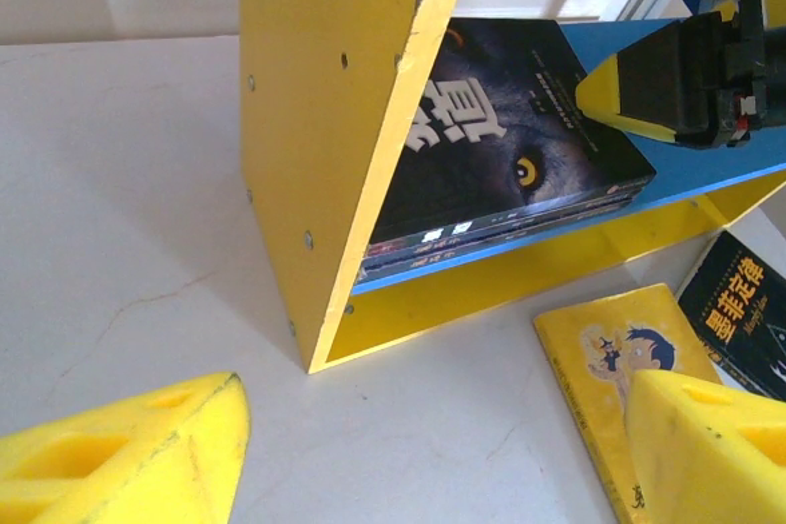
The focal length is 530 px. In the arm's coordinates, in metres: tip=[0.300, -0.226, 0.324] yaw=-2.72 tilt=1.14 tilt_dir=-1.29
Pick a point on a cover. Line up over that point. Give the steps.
Cover: pixel (500, 149)
Where the gripper would land: below the image
Offset right in the image: about 0.077 m
Offset up in the image: about 0.190 m
Image right, in the arm's axes = (cos(yaw), sin(yaw)) = (cos(-2.72), sin(-2.72)) = (-0.912, -0.409)
Image up, in the arm's axes = (-sin(yaw), cos(yaw)) = (0.409, -0.912)
Move = offset right * image right + offset up * image up = 0.077 * (-0.912, -0.409) + 0.190 * (0.409, -0.912) = (0.007, -0.205) m
Target = tip + move = (0.300, -0.226) + (0.007, -0.205) = (0.307, -0.431) m
Distance to move = sqrt(0.007^2 + (-0.205)^2) = 0.205 m
Already lined up (within 0.02 m)? 0.205 >= 0.02, so no
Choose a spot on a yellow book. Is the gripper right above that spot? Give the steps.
Yellow book: pixel (610, 337)
Where the gripper would land: below the image
Offset right in the image: about 0.248 m
Offset up in the image: about 0.165 m
Image right, in the arm's axes = (cos(yaw), sin(yaw)) = (cos(-2.72), sin(-2.72)) = (-0.912, -0.409)
Image up, in the arm's axes = (-sin(yaw), cos(yaw)) = (0.409, -0.912)
Move = offset right * image right + offset up * image up = 0.248 * (-0.912, -0.409) + 0.165 * (0.409, -0.912) = (-0.159, -0.252) m
Target = tip + move = (0.300, -0.226) + (-0.159, -0.252) = (0.141, -0.478) m
Distance to move = sqrt((-0.159)^2 + (-0.252)^2) = 0.298 m
Lined up (within 0.02 m)? 0.298 >= 0.02, so no
